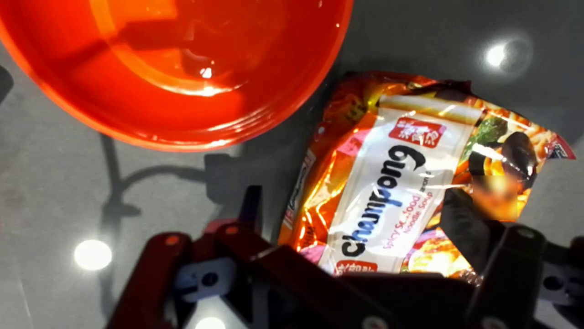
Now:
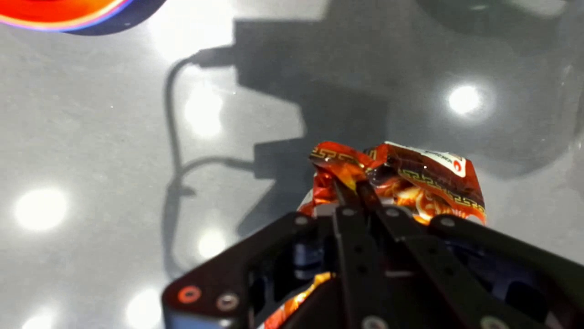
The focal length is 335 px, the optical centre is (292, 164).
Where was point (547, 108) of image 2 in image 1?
out of view
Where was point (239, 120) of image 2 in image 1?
hidden
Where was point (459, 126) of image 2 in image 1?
out of view
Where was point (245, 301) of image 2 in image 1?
on the gripper
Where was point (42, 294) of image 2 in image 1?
out of view
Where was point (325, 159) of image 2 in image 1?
moved
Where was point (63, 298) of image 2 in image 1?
out of view
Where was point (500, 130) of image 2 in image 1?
out of view
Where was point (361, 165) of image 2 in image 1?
moved
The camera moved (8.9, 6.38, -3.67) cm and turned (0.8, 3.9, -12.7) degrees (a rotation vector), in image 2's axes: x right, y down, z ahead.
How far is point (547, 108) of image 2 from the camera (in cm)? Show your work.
Match in image 1: out of view, so can't triangulate
Depth by eye ≈ 29.9 cm
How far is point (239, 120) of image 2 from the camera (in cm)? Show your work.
Match in image 1: hidden, so can't triangulate
Depth by eye ≈ 26.6 cm
